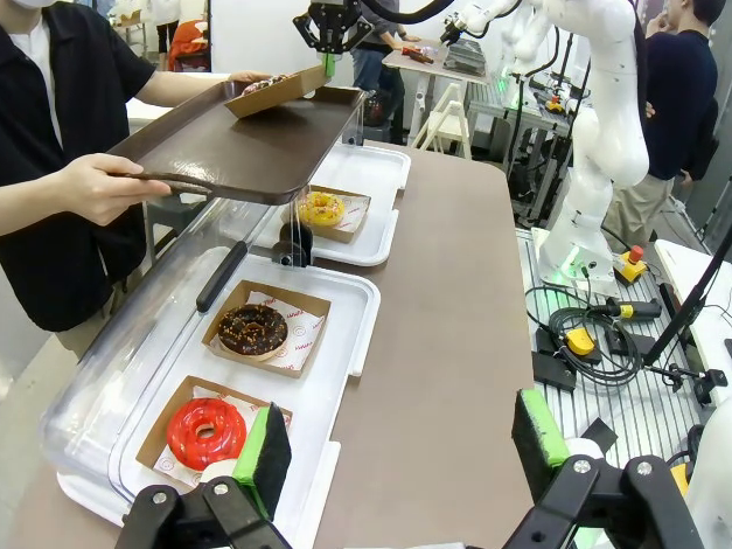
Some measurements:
distance from camera to the spot at (642, 407) (millimetres):
712
more remote of the spot at (489, 391) and the spot at (473, 182):
spot at (473, 182)
3D distance between the spot at (343, 169) and the spot at (493, 351) (millimetres):
545
depth offset the spot at (717, 222) relative to the spot at (343, 169) (millimetres):
1720
viewer distance to the spot at (32, 110) (millimetres):
435
